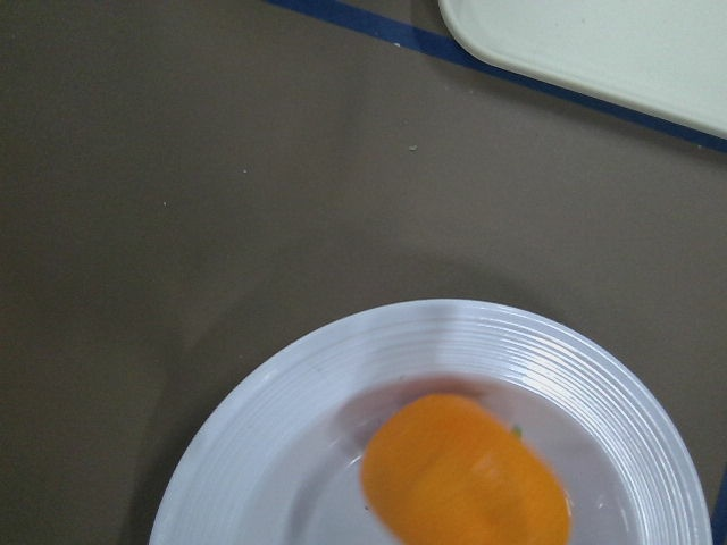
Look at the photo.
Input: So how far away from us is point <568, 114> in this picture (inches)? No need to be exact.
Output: 9 inches
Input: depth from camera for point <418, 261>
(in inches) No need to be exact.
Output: 9 inches
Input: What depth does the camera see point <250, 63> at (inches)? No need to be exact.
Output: 9 inches
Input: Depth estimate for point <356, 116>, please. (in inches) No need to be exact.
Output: 9 inches
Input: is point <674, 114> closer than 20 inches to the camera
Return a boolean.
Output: true
